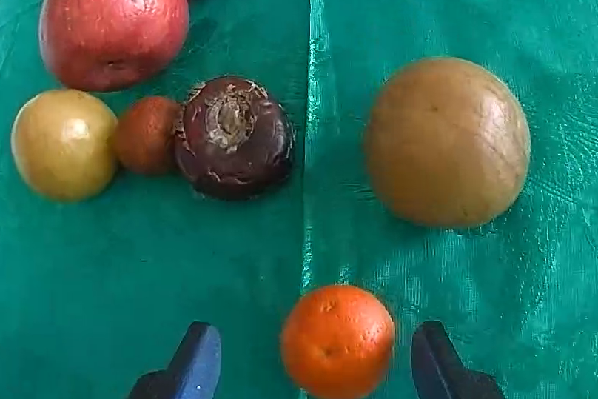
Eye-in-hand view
In this photo, the way the orange at pixel column 337, row 335 must go, left or right, to reach the yellow-green fruit at pixel column 61, row 135 is left.
the on-screen vertical direction for getting the orange at pixel column 337, row 335 to the yellow-green fruit at pixel column 61, row 135 is up
The move from the dark dried-looking fruit at pixel column 234, row 135 to the orange at pixel column 337, row 335 in camera left/right, up/down and forward/back is 0.032 m right, 0.058 m down and 0.031 m back.
